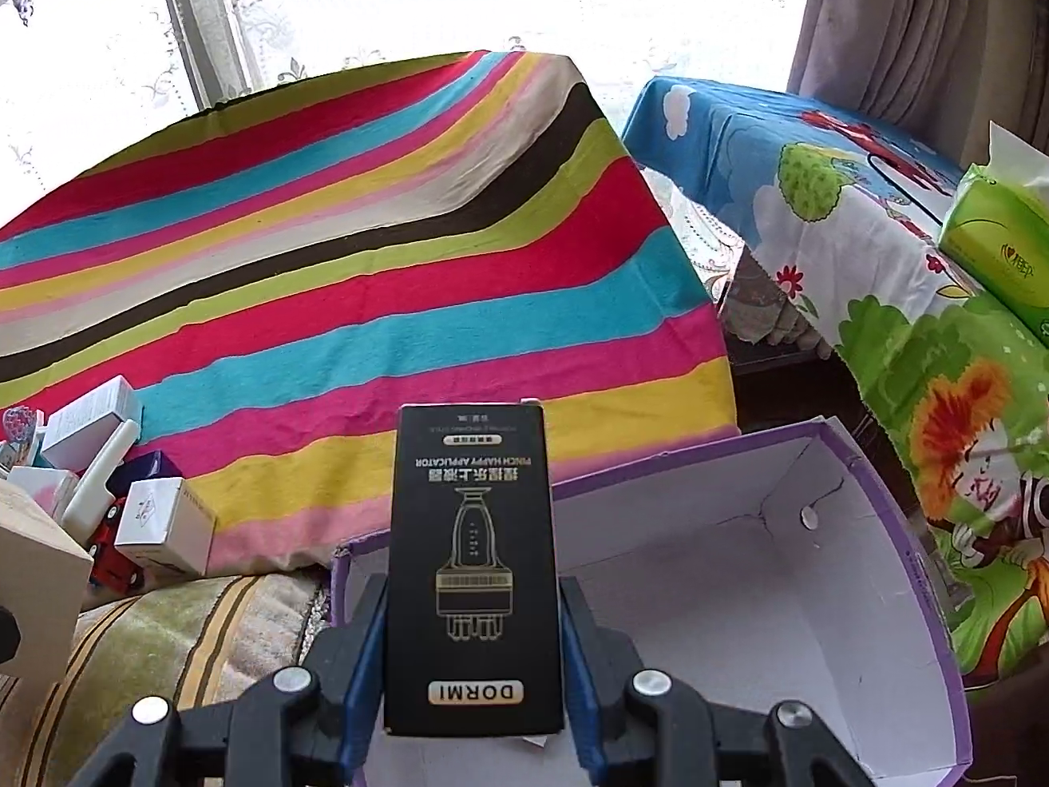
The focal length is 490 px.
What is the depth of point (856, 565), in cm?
24.1
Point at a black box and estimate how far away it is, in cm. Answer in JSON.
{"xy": [473, 613], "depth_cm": 10.3}
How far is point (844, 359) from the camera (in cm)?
33.8
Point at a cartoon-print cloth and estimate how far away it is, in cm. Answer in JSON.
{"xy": [837, 202], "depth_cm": 28.2}
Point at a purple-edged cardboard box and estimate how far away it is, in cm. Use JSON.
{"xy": [695, 552], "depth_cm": 32.9}
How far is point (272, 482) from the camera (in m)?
0.268
